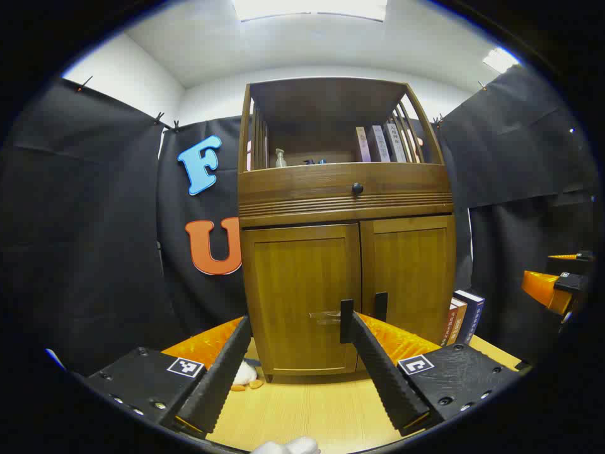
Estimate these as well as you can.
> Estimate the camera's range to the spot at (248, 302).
43.8 centimetres
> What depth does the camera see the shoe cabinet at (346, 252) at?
43.6 centimetres
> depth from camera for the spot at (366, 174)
44.3 centimetres
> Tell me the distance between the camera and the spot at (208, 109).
114.6 centimetres
